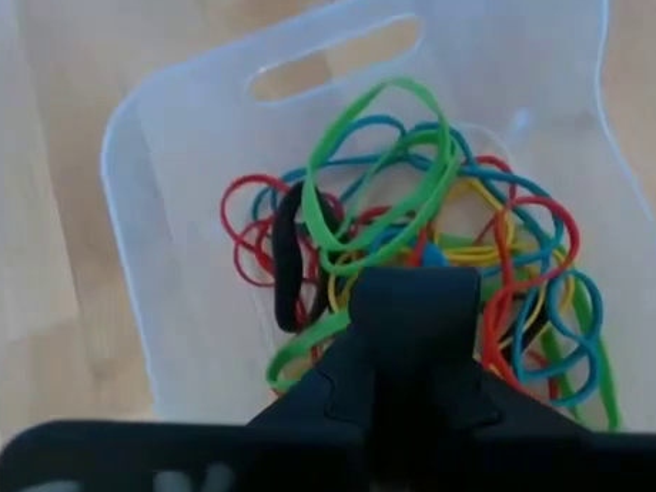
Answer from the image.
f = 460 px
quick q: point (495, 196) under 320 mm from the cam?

yes

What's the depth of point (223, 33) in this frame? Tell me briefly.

That's 221 mm.

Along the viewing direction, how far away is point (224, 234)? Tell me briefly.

Approximately 200 mm.

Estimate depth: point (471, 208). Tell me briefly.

The depth is 184 mm.

